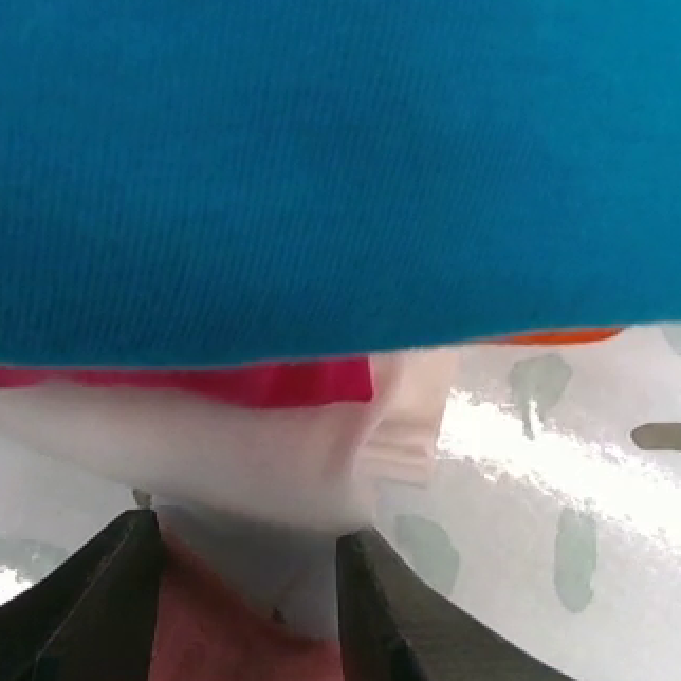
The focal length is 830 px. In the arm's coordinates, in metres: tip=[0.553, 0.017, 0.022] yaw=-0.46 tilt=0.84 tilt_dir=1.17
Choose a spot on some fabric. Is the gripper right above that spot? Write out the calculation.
Fabric: at (87, 123)
Spot straight below the gripper: (245, 529)
Offset right in the picture ~ 0.000 m
Offset up in the picture ~ 0.041 m
Picture right, in the arm's axes = (cos(yaw), sin(yaw)) = (cos(-0.46), sin(-0.46)) = (0.896, -0.444)
Picture up, in the arm's axes = (-sin(yaw), cos(yaw)) = (0.444, 0.896)
Move = offset right * picture right + offset up * picture up = 0.000 * (0.896, -0.444) + 0.041 * (0.444, 0.896) = (0.018, 0.037) m
Target = tip + move = (0.553, 0.017) + (0.018, 0.037) = (0.571, 0.054) m
Distance to move = sqrt(0.018**2 + 0.037**2) = 0.041 m
Lined up (within 0.02 m)? 0.041 >= 0.02, so no
